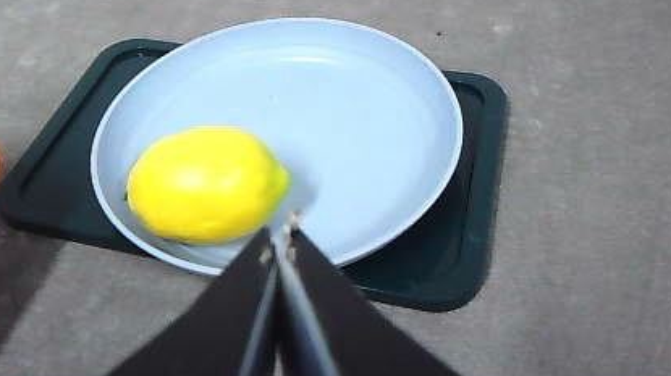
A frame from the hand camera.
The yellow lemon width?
0.078 meters.
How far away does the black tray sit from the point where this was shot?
0.346 meters.
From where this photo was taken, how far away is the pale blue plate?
0.421 meters.
